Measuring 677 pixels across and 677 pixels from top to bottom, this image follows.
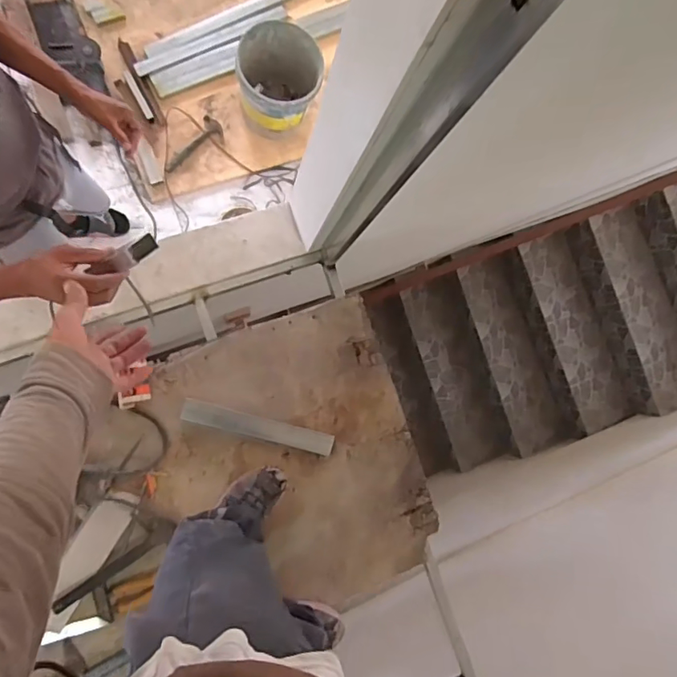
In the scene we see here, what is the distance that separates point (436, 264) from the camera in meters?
2.600

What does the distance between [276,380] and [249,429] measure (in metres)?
0.128

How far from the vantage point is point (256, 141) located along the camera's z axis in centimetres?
188.9

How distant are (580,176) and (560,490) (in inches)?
52.05

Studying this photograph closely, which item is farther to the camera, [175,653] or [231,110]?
[231,110]

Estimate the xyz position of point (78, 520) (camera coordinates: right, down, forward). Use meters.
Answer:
(-0.545, 0.382, 1.085)

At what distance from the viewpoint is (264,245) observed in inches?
50.40

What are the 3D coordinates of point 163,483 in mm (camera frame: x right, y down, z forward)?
(-386, 319, 1142)

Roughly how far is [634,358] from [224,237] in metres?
1.880

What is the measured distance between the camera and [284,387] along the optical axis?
1212 mm

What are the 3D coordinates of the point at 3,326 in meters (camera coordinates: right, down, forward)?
(-0.728, -0.025, 1.126)

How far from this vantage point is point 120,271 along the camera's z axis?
69.7 cm

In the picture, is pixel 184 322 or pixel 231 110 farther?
pixel 231 110

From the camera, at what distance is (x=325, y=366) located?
1.228m

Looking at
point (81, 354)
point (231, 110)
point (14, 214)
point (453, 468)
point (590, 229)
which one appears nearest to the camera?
point (81, 354)

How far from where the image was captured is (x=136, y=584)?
1.112 metres

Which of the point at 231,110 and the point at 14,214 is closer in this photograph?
the point at 14,214

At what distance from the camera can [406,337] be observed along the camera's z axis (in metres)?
2.722

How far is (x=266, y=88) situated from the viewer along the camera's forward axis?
183.2 centimetres

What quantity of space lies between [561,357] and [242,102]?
1.747 meters

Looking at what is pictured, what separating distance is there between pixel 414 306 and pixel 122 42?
168.2 cm

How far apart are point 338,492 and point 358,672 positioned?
0.915m

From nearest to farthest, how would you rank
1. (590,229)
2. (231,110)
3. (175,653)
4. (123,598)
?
(175,653), (123,598), (231,110), (590,229)
